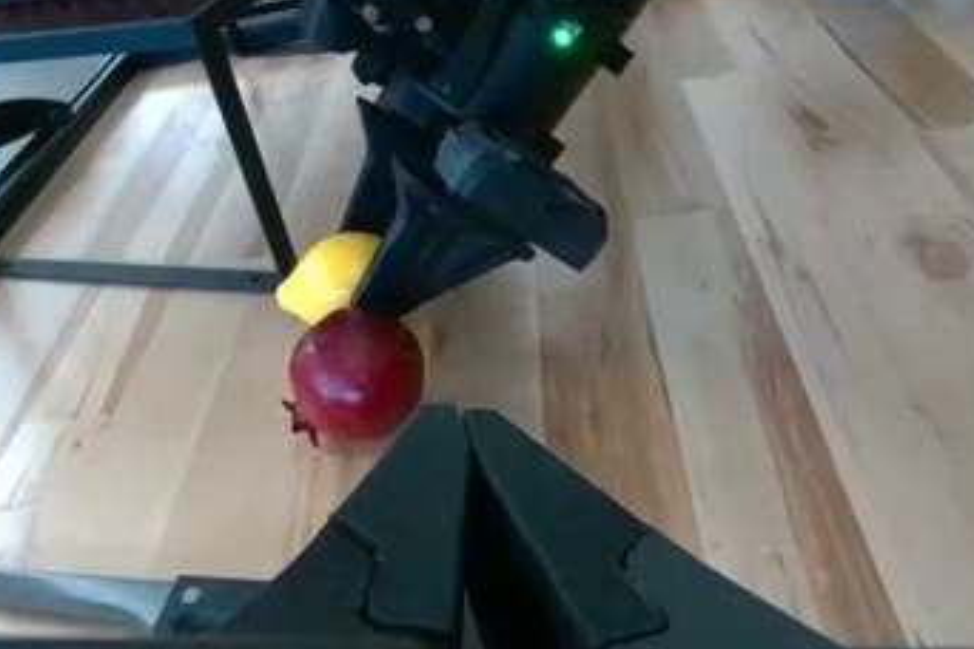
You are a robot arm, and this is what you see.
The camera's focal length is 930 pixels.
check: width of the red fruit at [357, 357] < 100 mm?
Yes

